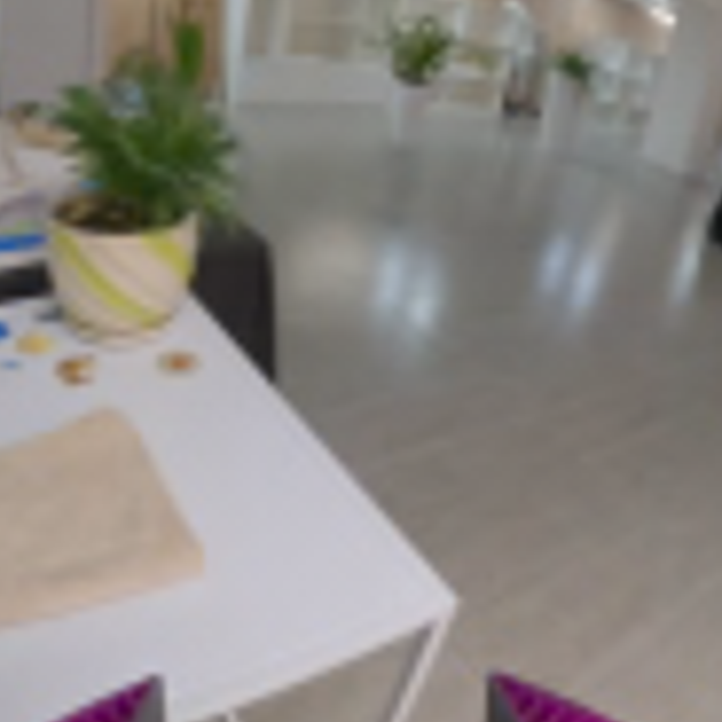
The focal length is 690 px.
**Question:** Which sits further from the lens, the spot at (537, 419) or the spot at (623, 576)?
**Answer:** spot at (537, 419)

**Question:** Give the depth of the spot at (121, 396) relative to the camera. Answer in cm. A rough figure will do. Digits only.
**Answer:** 68

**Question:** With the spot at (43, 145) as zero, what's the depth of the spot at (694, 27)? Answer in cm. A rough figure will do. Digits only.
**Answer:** 485

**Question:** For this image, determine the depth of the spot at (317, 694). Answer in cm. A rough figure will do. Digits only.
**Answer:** 129

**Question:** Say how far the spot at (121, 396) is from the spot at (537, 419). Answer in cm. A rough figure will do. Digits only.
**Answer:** 187

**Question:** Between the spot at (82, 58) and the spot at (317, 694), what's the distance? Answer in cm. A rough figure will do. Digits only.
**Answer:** 335

